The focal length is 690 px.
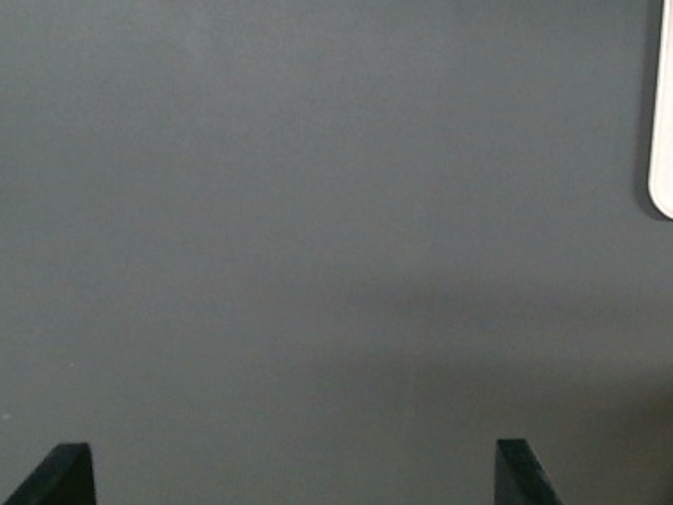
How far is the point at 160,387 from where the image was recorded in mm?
652

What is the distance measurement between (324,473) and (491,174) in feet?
1.06

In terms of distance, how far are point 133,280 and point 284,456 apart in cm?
21.9

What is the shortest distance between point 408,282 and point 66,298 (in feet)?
1.03

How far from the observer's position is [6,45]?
0.59 metres

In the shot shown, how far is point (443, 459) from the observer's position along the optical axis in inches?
26.10

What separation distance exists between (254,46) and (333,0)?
0.08m

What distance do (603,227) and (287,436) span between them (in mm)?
350

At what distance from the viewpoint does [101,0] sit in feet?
1.89

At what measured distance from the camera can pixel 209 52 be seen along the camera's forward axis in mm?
585

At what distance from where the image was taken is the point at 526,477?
0.13 meters

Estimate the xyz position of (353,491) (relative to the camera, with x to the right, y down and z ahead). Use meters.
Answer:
(0.016, 0.231, 0.672)

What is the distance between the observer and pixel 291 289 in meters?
0.63

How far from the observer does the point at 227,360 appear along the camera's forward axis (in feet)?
2.12

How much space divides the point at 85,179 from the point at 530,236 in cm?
40.0

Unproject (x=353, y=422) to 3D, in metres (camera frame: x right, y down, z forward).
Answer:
(0.016, 0.160, 0.656)

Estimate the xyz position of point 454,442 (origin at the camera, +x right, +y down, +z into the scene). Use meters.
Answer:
(0.112, 0.180, 0.659)

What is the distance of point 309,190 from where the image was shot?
60.9 centimetres

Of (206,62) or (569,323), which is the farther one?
(569,323)

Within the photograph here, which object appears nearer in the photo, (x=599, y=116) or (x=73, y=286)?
(x=599, y=116)
